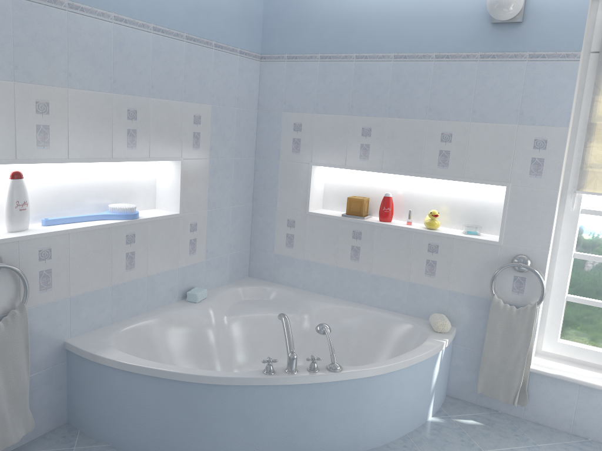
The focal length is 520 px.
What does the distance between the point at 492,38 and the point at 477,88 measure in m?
0.27

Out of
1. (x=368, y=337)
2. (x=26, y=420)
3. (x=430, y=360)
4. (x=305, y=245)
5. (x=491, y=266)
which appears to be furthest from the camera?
(x=305, y=245)

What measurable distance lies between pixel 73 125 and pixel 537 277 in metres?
2.51

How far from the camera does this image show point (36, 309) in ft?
7.92

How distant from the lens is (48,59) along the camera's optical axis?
2283 mm

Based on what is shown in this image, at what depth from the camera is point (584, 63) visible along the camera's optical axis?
2.84 m

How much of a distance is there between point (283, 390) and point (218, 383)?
0.30 metres

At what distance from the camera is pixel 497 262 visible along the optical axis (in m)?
2.99

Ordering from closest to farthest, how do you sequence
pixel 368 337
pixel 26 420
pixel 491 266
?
1. pixel 26 420
2. pixel 491 266
3. pixel 368 337

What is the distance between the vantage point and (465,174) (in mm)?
3017

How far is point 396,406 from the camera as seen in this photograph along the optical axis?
2.67m

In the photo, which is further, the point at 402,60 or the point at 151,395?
the point at 402,60

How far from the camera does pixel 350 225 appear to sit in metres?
3.43

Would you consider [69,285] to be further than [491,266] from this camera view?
No

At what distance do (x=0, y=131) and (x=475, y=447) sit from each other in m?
2.70

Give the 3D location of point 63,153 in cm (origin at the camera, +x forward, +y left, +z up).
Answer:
(241, 110, 33)

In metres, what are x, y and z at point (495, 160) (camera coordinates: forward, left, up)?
(2.93, -1.09, 0.36)

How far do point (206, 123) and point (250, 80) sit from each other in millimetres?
539

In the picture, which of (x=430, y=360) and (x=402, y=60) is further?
(x=402, y=60)

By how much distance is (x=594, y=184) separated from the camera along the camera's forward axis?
2847 millimetres

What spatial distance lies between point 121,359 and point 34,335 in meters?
0.42

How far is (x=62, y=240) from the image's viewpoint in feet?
8.14

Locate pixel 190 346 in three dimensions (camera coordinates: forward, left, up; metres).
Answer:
(3.10, 0.65, -0.72)
